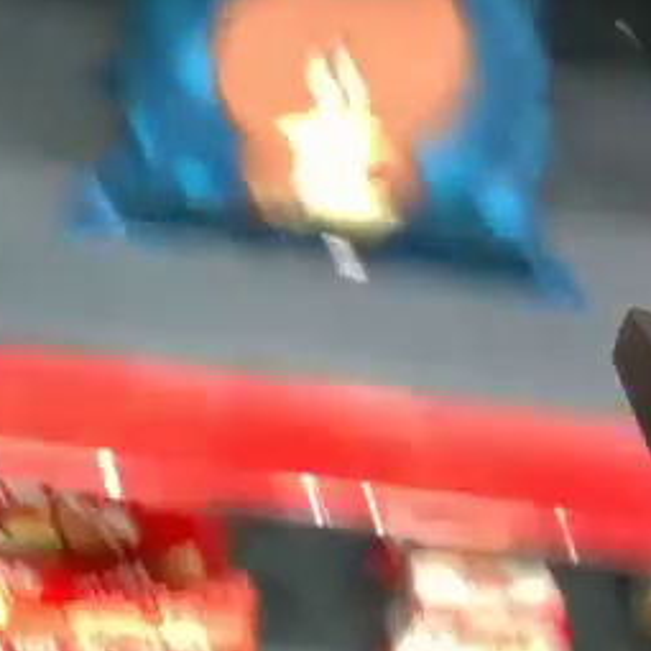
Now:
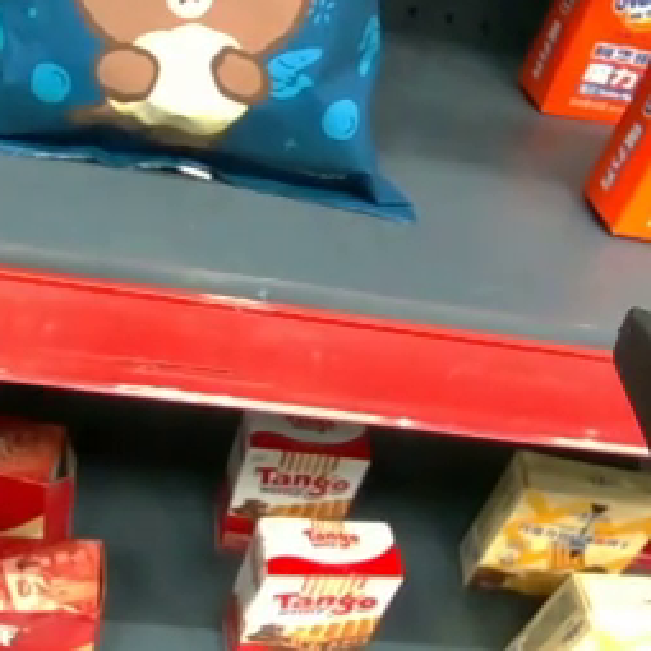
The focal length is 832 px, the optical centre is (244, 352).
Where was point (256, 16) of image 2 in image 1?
[402, 100]
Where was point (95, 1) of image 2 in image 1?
[235, 92]
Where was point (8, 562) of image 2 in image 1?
[161, 591]
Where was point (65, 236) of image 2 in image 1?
[206, 332]
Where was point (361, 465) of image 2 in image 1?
hidden
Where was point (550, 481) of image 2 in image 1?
out of view
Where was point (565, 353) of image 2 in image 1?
out of view
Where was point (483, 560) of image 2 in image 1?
out of view
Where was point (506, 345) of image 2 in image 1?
out of view
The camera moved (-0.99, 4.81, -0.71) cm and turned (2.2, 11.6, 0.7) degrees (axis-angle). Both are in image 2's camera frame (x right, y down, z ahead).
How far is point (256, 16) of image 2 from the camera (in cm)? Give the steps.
Match in image 1: (402, 100)
Lens distortion: small
Without the rotation = (402, 100) rotated by (-2.2, -11.6, -0.7) degrees = (228, 138)
Parallax in y = 138 - 16 = 122 px
Pixels from centre = 138 - 352 = -214 px
Depth = (focal length * move down - pixels from centre * move ahead) / parallax = (832 * 4.81 - (-214) * (-0.71)) / 122 = (4001.92 - 151.94) / 122 = 3849.98 / 122 = 31.6 cm
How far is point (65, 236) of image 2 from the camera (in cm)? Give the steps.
Match in image 1: (206, 332)
Lens distortion: small
Without the rotation = (206, 332) rotated by (-2.2, -11.6, -0.7) degrees = (33, 365)
Parallax in y = 365 - 236 = 129 px
Pixels from centre = 365 - 352 = 13 px
Depth = (focal length * move down - pixels from centre * move ahead) / parallax = (832 * 4.81 - 13 * (-0.71)) / 129 = (4001.92 - (-9.23)) / 129 = 4011.15 / 129 = 31.1 cm
